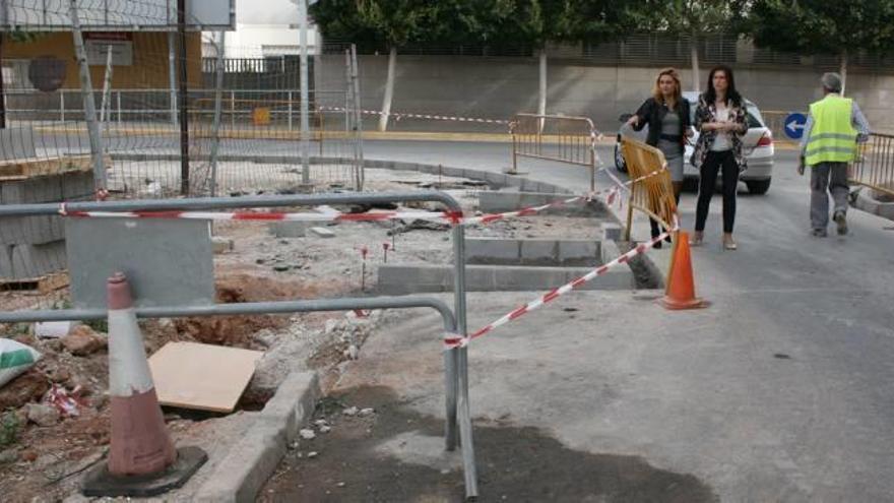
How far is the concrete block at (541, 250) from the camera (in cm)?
954.7
